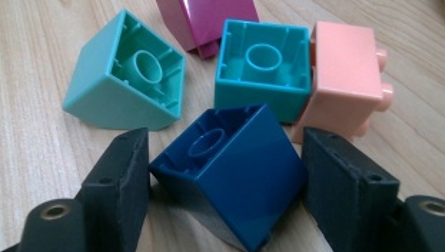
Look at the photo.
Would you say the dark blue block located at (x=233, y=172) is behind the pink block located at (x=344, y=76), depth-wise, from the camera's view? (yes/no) No.
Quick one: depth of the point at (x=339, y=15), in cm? Looks like 16.1 cm.
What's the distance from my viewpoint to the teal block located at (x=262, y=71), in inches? Around 4.2 in.
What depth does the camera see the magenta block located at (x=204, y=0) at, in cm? Estimated at 12.5 cm.
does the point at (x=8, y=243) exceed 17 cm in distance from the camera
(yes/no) No.
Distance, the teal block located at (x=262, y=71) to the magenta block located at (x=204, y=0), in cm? That's roughly 4.2 cm.
